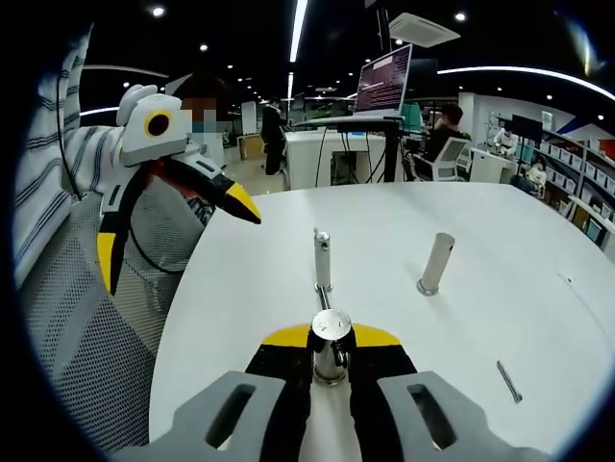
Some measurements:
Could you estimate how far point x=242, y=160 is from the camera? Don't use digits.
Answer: five hundred twelve centimetres
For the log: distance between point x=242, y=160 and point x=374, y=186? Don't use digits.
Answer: five hundred fifty-five centimetres
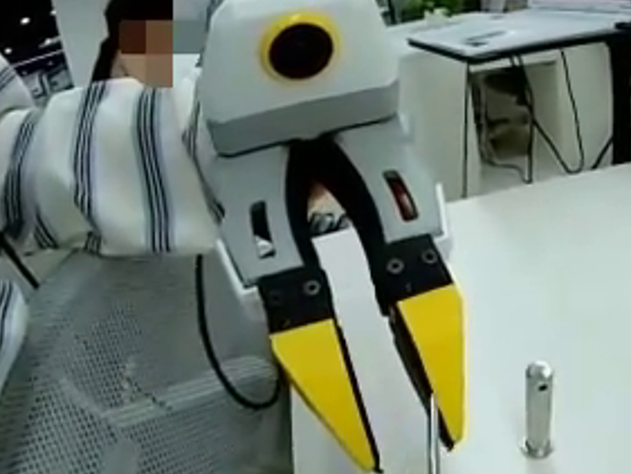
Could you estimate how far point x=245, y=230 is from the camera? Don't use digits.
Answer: seventeen centimetres
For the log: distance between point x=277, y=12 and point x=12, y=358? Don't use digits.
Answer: twenty-one centimetres
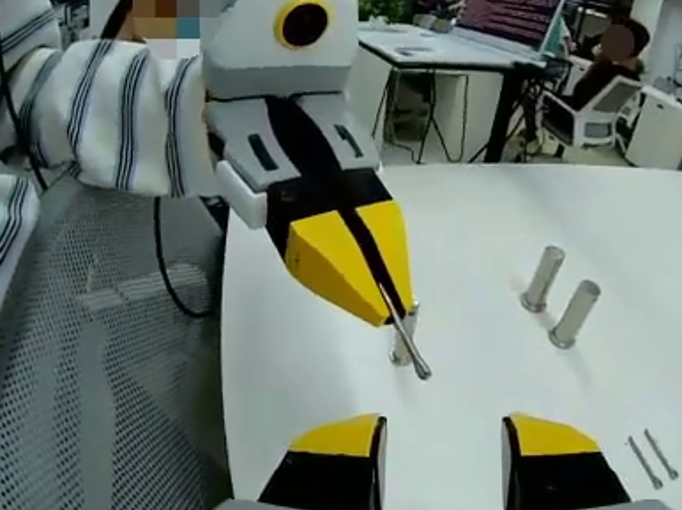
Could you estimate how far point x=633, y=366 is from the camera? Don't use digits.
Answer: twenty-five centimetres
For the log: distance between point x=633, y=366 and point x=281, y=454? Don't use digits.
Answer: thirty centimetres
